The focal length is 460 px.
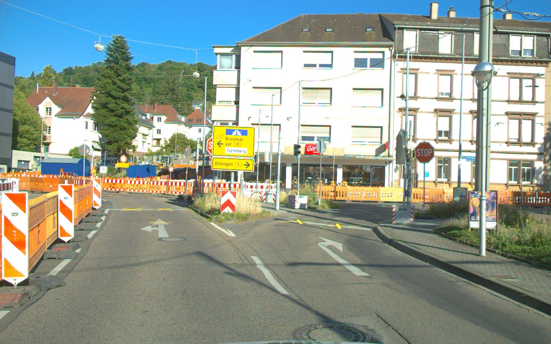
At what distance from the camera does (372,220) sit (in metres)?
17.9

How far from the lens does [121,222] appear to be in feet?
49.7

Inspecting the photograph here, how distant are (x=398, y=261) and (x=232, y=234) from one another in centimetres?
493

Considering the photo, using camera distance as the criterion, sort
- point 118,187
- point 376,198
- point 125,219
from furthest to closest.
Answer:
1. point 118,187
2. point 376,198
3. point 125,219

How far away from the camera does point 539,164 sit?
3841 cm

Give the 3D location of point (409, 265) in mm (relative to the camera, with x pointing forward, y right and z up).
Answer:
(8888, 2474, -1765)

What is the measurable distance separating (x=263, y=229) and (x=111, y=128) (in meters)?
70.7

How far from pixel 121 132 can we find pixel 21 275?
3081 inches

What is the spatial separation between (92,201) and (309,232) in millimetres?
8250

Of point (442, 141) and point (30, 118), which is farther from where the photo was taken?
point (30, 118)

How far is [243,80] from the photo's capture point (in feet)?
129

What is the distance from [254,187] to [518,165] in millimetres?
22076

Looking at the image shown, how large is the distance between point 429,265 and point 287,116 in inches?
1214

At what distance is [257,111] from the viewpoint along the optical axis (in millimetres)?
39241

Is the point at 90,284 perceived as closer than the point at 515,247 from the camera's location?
Yes

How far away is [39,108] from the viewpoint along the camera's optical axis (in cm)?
7750

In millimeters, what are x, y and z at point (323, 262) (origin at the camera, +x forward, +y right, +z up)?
(8945, 849, -1717)

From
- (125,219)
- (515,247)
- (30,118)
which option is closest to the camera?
(515,247)

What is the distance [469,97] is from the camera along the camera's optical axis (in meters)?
38.4

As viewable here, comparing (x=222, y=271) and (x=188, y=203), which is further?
(x=188, y=203)

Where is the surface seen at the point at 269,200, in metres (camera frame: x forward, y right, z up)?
(26.89, -0.61, -1.72)

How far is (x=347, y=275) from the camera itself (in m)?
7.69

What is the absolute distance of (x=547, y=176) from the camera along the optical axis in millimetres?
38376
